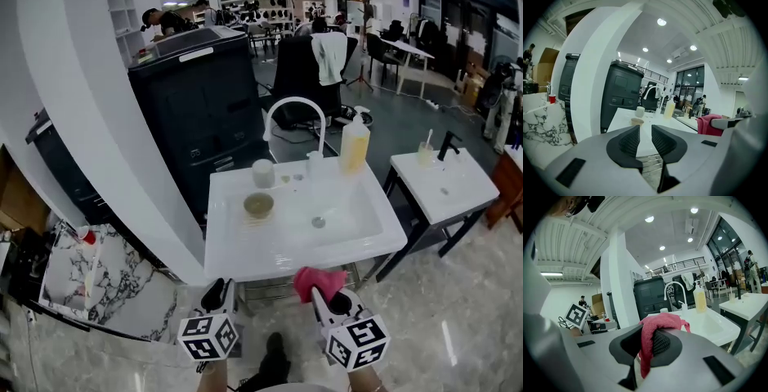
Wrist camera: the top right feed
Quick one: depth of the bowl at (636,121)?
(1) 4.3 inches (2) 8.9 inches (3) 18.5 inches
(3) 18.5 inches
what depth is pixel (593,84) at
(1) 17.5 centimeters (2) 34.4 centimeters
(2) 34.4 centimeters
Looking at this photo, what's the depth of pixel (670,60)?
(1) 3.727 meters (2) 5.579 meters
(2) 5.579 meters
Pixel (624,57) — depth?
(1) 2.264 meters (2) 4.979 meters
(2) 4.979 meters
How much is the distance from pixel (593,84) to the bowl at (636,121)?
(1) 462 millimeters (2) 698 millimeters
(1) 462 millimeters
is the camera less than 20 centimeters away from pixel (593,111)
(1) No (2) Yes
(1) No
